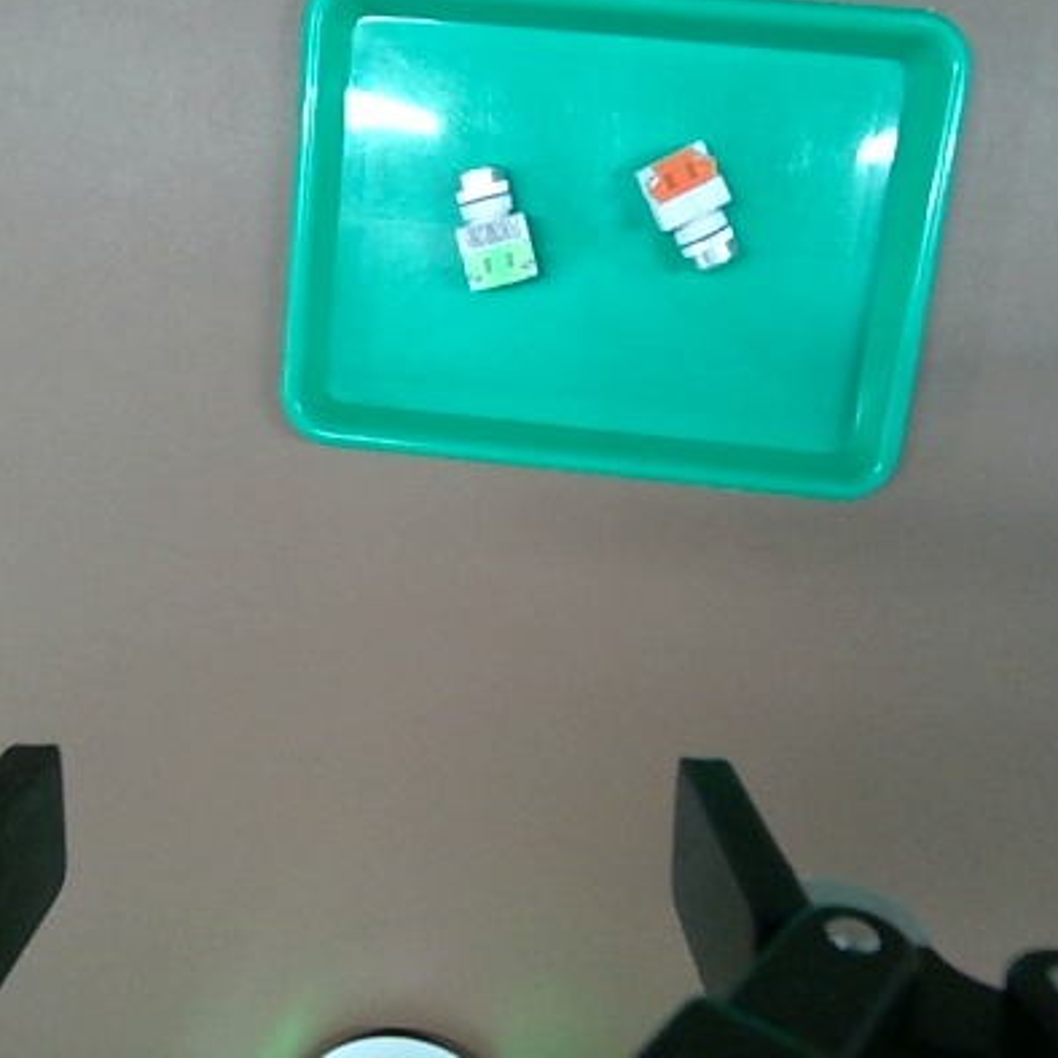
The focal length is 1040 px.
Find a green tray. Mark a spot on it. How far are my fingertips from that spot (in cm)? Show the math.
Where the fingertips would meet: at (370, 818), depth ≈ 16.4 cm
Green tray: at (758, 371), depth ≈ 57.9 cm
Ahead = object depth - fingertip depth = 57.9 - 16.4 = 41.5 cm
Right of the fingertips ≈ 19.0 cm
Down from the fingertips ≈ -9.2 cm
Distance = sqrt(ahead^2 + right^2 + down^2) = sqrt(41.5^2 + 19.0^2 + (-9.2)^2) = 46.6 cm
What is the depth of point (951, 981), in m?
0.106
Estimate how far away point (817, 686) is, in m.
0.614
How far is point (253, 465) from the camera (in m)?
0.613
